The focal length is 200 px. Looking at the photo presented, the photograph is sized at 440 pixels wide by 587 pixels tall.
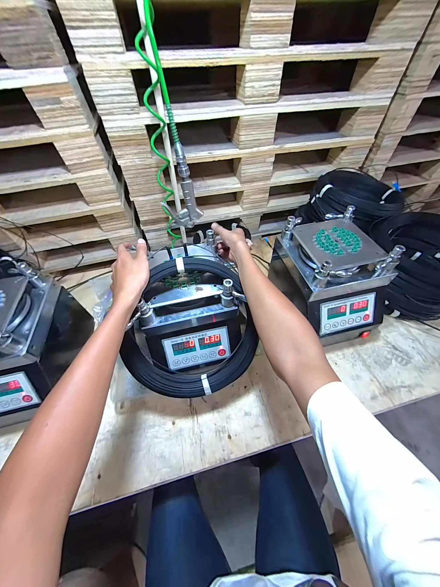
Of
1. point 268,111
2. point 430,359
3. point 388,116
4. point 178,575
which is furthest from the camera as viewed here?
point 388,116

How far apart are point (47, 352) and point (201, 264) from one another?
1.706ft

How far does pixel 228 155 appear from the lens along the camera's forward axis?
0.77m

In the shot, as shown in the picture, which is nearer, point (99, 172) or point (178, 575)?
point (178, 575)

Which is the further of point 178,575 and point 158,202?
point 158,202

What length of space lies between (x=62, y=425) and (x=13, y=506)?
0.06 meters

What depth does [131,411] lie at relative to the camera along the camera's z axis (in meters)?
0.54

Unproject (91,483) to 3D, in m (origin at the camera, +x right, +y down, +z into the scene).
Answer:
(-0.289, 0.428, 0.459)

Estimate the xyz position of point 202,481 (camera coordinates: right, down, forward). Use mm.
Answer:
(-90, 968, 1046)

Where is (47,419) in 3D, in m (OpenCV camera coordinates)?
(-0.190, 0.138, 0.223)

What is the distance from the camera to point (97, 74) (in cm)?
55.7

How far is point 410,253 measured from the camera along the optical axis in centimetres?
76.8

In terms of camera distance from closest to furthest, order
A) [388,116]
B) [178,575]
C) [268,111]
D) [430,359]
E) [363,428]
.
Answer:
[363,428]
[178,575]
[430,359]
[268,111]
[388,116]

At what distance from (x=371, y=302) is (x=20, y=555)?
0.69 meters

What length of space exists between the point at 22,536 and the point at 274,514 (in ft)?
1.80

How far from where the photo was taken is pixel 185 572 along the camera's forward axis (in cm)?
43.9

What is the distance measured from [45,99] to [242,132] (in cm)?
59.9

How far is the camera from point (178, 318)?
43.4cm

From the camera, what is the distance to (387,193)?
84.4 cm

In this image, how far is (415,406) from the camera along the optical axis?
1225 mm

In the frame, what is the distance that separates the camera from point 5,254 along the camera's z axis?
2.487ft

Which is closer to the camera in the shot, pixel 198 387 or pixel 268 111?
pixel 198 387

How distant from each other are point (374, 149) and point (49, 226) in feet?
5.00
